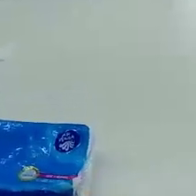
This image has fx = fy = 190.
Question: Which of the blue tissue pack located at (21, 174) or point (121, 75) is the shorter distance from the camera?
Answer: blue tissue pack located at (21, 174)

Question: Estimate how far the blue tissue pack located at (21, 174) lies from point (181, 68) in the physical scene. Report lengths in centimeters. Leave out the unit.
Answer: 23.4

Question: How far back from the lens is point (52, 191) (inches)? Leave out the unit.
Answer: 4.4

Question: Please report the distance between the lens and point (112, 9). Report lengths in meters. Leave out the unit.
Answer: 0.397

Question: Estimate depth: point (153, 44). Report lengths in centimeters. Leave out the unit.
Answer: 28.5

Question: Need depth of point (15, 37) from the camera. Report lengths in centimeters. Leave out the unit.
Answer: 35.7

